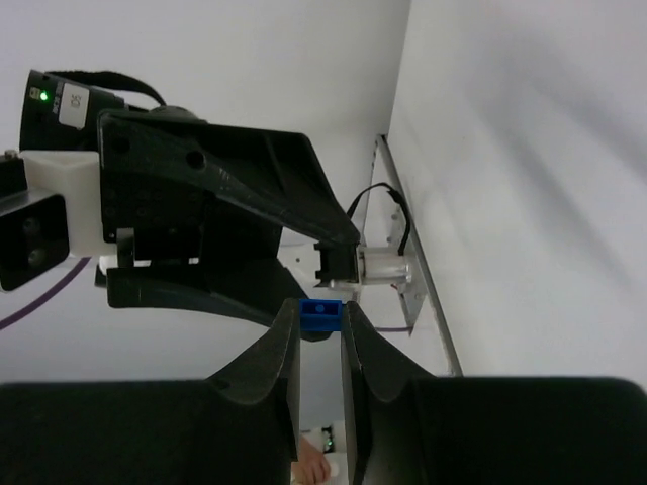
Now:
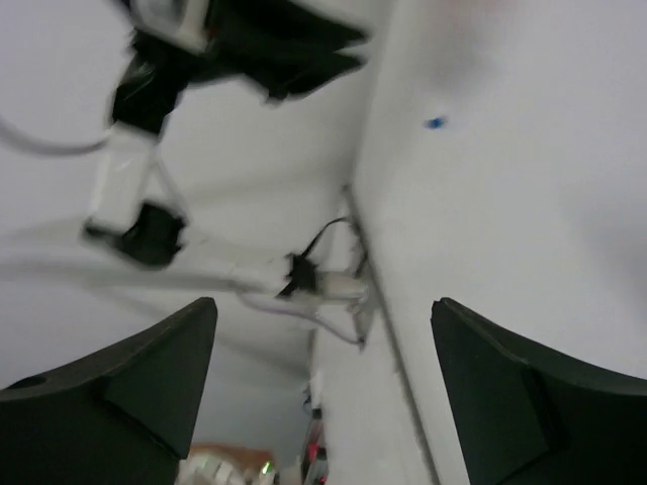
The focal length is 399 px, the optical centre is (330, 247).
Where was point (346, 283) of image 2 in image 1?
[389, 261]
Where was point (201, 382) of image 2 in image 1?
on the gripper
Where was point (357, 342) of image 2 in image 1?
[407, 327]
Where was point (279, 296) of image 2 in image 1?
[317, 285]
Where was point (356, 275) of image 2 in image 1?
[399, 251]
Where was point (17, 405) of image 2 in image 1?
on the gripper
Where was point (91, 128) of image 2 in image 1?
hidden
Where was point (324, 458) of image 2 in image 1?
hidden
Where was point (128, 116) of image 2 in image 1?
moved
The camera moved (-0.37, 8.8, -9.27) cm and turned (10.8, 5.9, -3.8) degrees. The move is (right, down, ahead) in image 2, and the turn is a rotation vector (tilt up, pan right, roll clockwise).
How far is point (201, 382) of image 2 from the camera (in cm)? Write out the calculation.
Same point in image 1: it moves with the camera, so can't triangulate
Estimated depth ≈ 13.1 cm
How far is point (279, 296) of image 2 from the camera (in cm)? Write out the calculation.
Same point in image 1: (317, 285)
Lens distortion: small
Corrected for the turn = (317, 285) rotated by (-10.8, -5.9, 3.8) degrees = (269, 362)
Parallax in y = 362 − 296 = 66 px
Pixels from centre = 362 − 247 = 115 px
Depth = (focal length × move down − pixels from centre × move ahead) ÷ parallax = (399 × 8.8 − 115 × (-9.27)) ÷ 66 = (3511.2 − (-1066.05)) ÷ 66 = 4577.25 ÷ 66 = 69.4 cm
